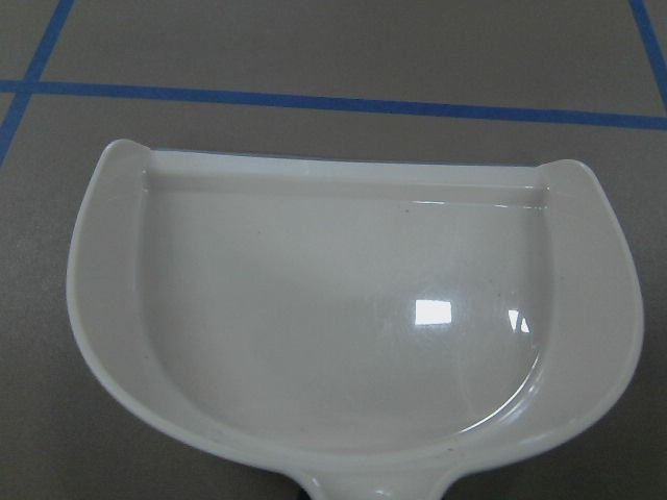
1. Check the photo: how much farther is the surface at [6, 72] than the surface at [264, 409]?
86 millimetres.
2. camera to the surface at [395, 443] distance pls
206 millimetres.
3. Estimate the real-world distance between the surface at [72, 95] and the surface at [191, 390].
197 millimetres.
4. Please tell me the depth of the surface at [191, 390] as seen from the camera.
216 millimetres.
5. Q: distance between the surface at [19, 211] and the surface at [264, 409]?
169 millimetres.
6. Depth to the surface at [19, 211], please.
255 millimetres.
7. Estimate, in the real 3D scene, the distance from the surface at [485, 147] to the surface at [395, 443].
170 millimetres.
